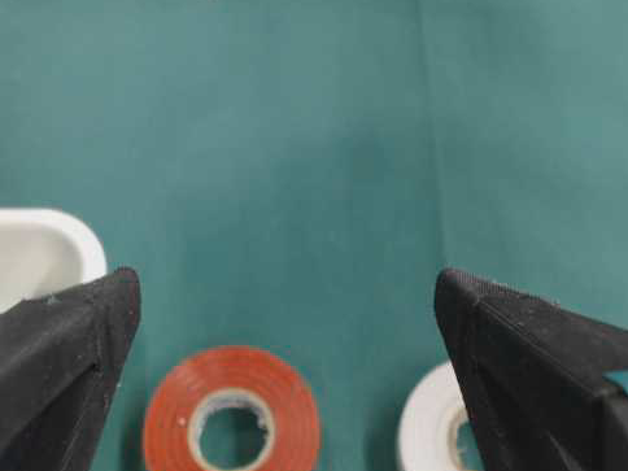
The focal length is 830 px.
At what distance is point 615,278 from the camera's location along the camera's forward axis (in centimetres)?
40.0

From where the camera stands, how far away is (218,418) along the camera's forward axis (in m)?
0.363

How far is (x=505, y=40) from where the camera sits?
462 mm

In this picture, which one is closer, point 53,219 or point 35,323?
point 35,323

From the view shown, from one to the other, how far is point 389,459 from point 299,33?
23.7cm

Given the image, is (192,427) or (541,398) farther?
(192,427)

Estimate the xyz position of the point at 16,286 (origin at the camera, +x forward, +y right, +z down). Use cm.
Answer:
(38.1, -14.0, 2.4)

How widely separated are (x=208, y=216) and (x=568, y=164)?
0.608 ft

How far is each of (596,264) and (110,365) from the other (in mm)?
309

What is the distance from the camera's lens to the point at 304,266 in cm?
39.8

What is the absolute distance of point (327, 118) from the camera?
0.436 meters

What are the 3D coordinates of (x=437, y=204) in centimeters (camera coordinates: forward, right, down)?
(41.5, 6.2, -1.5)

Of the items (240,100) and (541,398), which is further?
(240,100)

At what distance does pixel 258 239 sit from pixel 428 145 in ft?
0.335

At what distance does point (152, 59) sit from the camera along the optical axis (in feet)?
1.472

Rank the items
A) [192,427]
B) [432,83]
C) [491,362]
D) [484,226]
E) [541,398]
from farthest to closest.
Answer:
[432,83]
[484,226]
[192,427]
[491,362]
[541,398]

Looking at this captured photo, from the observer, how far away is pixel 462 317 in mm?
148

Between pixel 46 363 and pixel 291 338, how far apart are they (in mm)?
268

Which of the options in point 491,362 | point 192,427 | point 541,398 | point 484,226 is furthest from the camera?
point 484,226

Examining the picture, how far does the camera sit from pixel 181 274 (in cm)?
39.3

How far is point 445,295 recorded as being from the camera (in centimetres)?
15.9

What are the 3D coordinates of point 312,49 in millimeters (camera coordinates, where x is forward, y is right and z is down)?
(455, -1, -101)

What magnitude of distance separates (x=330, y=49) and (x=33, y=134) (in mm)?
165
